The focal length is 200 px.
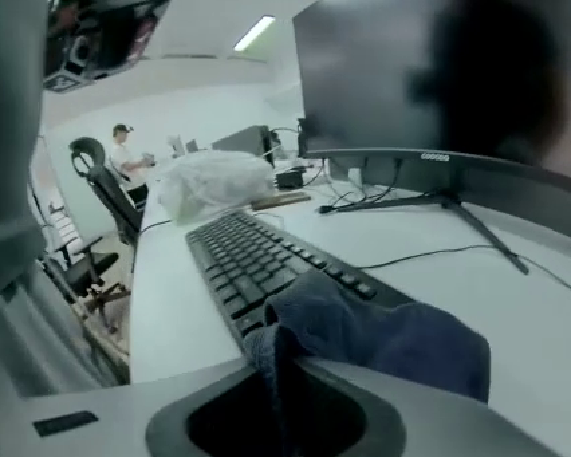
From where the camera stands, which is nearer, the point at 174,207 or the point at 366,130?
the point at 366,130

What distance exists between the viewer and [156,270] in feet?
0.98

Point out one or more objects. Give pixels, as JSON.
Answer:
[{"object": "cloth", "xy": [393, 333]}]

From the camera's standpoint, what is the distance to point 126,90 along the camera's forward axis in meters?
2.85

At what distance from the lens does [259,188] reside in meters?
0.56

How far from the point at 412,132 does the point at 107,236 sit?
4.37m

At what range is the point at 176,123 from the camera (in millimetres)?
3433

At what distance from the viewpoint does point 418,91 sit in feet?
0.85

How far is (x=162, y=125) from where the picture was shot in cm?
330.9

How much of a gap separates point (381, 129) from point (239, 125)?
14.577ft

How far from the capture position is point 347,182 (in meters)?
0.59

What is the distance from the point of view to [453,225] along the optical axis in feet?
0.92

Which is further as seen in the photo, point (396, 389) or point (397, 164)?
point (397, 164)

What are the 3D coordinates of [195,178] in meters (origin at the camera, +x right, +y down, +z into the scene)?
(-0.231, -0.131, 0.494)

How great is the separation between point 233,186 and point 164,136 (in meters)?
3.91

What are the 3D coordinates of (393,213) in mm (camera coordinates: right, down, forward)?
(203, -31, 359)

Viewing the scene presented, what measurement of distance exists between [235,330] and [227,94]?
4881 millimetres

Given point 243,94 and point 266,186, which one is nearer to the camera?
point 266,186
